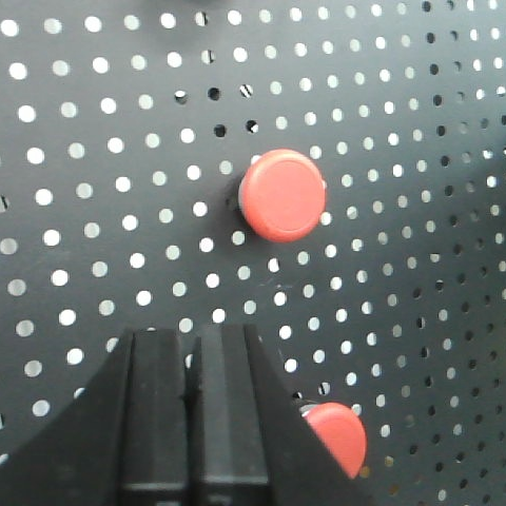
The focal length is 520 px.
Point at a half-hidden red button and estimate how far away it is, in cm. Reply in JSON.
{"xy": [333, 436], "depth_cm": 22.8}
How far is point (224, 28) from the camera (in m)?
0.23
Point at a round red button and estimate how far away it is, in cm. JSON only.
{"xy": [283, 194], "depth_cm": 21.7}
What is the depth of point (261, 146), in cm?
23.5
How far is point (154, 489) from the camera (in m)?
0.07
